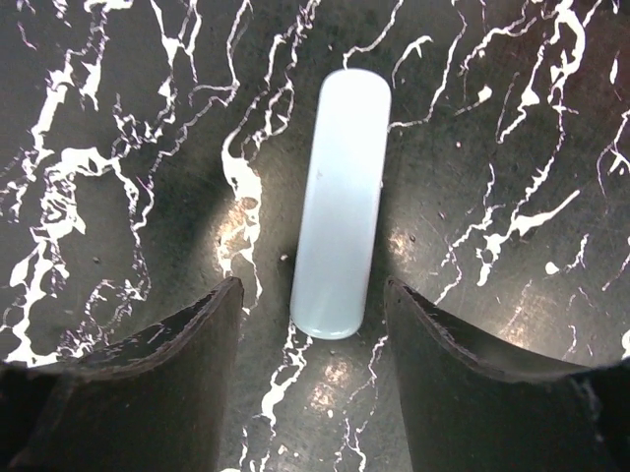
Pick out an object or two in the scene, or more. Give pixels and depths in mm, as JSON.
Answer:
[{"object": "table", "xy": [118, 118], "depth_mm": 188}]

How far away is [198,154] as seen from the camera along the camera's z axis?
0.618 feet

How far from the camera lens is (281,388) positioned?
20.1cm

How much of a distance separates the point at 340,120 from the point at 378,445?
0.166 metres

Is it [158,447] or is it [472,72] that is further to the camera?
[472,72]

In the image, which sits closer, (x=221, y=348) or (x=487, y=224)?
(x=221, y=348)

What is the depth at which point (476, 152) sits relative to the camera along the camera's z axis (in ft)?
0.602

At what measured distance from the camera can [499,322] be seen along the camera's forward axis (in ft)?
0.631

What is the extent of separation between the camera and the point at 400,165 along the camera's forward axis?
0.186m

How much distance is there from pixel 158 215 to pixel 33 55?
0.321 ft

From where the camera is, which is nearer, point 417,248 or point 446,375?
point 446,375

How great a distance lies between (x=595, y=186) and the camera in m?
0.183

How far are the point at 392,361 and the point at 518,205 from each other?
9.9 cm

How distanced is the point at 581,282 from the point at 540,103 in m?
0.089

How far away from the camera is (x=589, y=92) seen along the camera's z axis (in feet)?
0.585

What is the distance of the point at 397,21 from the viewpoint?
178 millimetres

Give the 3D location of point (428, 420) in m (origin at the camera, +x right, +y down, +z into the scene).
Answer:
(0.026, 0.042, 0.090)

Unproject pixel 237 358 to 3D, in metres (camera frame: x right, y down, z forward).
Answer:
(-0.042, 0.061, 0.200)
